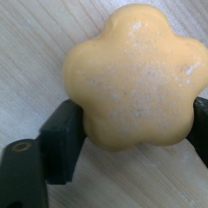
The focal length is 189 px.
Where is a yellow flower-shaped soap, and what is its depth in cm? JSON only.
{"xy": [137, 75], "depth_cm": 7.0}
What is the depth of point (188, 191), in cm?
13.3
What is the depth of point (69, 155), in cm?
7.1
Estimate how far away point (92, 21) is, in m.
0.096
